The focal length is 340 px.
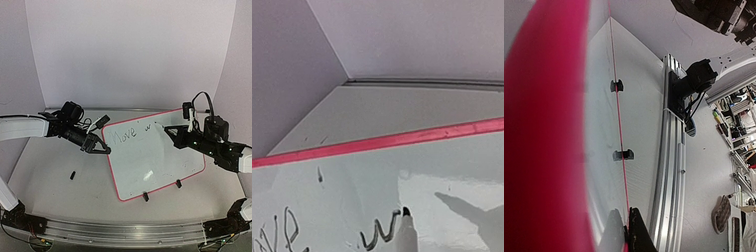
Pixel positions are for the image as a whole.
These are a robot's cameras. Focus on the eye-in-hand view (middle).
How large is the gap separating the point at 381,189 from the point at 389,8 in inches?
24.31

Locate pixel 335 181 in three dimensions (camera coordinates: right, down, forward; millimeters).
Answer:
(-23, 29, 178)

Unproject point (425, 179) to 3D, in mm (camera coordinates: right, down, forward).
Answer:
(21, 24, 153)

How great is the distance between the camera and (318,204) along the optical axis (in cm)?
18.3

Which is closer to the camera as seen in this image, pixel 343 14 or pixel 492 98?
pixel 492 98

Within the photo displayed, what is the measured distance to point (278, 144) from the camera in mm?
818

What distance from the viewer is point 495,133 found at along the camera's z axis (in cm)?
13.7

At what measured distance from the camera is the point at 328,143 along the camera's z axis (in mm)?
701

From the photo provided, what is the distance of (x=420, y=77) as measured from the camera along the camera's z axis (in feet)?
2.631

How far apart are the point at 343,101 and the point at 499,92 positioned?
383mm

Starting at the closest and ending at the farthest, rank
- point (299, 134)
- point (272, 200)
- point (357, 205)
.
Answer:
point (357, 205) → point (272, 200) → point (299, 134)

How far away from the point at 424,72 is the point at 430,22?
0.469ft

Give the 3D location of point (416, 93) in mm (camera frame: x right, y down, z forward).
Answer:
(78, -67, 701)

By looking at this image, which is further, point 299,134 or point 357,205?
point 299,134

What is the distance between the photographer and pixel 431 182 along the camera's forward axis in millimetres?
151

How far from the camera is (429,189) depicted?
0.498ft

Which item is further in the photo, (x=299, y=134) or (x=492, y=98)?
(x=299, y=134)

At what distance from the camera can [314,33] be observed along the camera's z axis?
0.897 meters

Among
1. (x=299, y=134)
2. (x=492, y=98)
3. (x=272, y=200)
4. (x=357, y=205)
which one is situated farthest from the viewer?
(x=299, y=134)

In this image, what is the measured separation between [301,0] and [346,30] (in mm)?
152

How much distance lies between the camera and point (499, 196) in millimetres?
136

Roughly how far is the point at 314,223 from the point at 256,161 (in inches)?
2.29

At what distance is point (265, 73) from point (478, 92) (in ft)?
1.662
